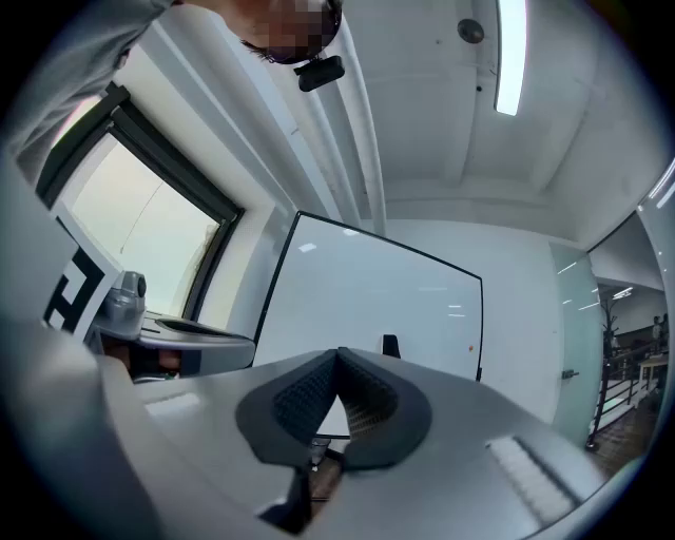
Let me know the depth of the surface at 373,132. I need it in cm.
About 57.9 cm
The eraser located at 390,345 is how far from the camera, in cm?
About 57.6 cm
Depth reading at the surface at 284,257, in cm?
About 60.7 cm
